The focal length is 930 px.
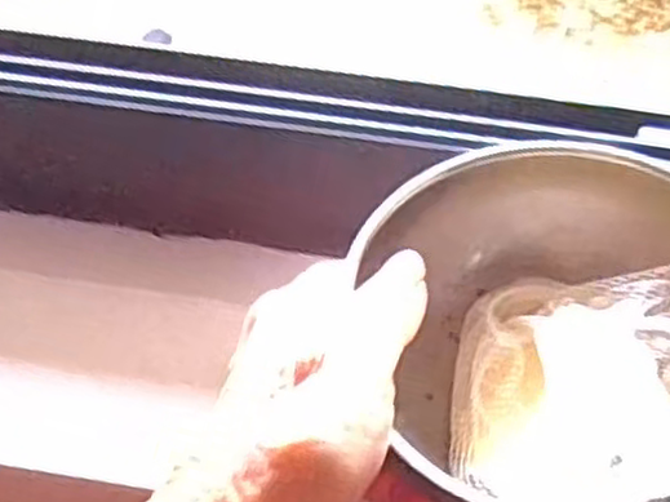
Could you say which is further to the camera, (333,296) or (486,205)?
(486,205)

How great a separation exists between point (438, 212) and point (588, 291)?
2.22 inches

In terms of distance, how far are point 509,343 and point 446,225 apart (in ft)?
0.155

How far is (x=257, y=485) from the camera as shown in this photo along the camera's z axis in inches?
8.20

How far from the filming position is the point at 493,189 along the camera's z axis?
31.5 centimetres

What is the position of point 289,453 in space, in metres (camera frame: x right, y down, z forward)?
(-0.010, 0.046, 0.210)

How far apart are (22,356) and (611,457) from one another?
36.7 cm

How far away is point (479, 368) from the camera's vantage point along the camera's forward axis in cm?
30.0

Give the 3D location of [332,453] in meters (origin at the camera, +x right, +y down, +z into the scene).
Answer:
(-0.001, 0.047, 0.213)

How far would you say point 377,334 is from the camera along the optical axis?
0.875ft

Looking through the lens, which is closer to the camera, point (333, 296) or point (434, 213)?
point (333, 296)

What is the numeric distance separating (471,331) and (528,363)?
2.5 cm

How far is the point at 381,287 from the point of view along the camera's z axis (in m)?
0.284

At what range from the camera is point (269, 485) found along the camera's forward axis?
20.8 centimetres

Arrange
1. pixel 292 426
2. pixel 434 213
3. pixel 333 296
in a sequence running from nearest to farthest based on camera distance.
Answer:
pixel 292 426
pixel 333 296
pixel 434 213

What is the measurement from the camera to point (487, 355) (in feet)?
0.988

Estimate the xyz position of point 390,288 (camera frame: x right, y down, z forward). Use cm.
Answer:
(1.7, 1.1, 28.4)

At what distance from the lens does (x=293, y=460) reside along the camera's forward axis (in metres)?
0.210

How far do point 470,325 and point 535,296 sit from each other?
2.4 centimetres

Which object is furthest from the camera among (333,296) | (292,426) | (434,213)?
(434,213)

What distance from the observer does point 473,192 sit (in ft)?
1.032

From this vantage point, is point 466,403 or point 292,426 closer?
point 292,426

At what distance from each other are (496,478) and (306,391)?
0.069m
